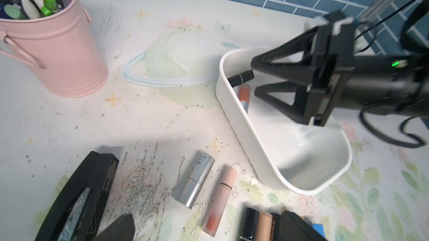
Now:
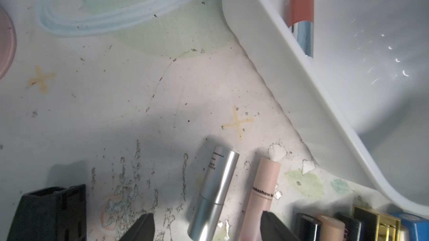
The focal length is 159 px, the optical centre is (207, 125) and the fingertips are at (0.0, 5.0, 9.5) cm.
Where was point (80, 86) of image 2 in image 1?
[133, 107]
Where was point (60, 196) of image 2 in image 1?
[113, 156]
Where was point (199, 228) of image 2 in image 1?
[186, 195]
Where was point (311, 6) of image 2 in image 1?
[249, 96]
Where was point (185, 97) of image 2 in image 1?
[189, 126]
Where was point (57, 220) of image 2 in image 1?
[108, 169]
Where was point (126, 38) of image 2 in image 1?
[164, 91]
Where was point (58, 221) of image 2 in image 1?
[108, 170]
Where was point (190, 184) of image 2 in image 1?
[183, 175]
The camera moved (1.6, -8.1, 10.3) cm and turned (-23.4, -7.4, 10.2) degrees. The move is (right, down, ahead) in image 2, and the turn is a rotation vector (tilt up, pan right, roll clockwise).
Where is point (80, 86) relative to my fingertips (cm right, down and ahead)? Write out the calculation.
In image 1: (133, 107)
Lens distortion: small
Corrected for the turn = (133, 107) rotated by (23.4, 7.4, -10.2) degrees = (141, 51)
Shift in x = 141 - 80 = 61 px
Pixels from centre = 141 - 207 = -66 px
Depth = (focal length * move right - pixels from centre * move ahead) / shift = (159 * 1.6 - (-66) * 10.3) / 61 = (254.4 - (-679.8)) / 61 = 934.2 / 61 = 15.3 cm
Right of the camera: about -12.2 cm
Down from the camera: about -3.6 cm
From the fingertips = (right, down, depth) - fingertips = (-12.2, -3.6, 15.3) - (0.0, 5.0, 9.5) = (-12.2, -8.6, 5.8) cm
Between the fingers? no
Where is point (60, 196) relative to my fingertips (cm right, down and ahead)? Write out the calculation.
In image 1: (113, 156)
Lens distortion: small
Corrected for the turn = (113, 156) rotated by (23.4, 7.4, -10.2) degrees = (141, 104)
Shift in y = 104 - 196 = -92 px
Pixels from centre = 104 - 125 = -21 px
Depth = (focal length * move down - pixels from centre * move ahead) / shift = (159 * (-8.1) - (-21) * 10.3) / (-92) = (-1287.9 - (-216.3)) / (-92) = -1071.6 / (-92) = 11.6 cm
Right of the camera: about -10.7 cm
Down from the camera: about 4.8 cm
From the fingertips = (right, down, depth) - fingertips = (-10.7, 4.8, 11.6) - (0.0, 5.0, 9.5) = (-10.7, -0.2, 2.1) cm
Between the fingers? no
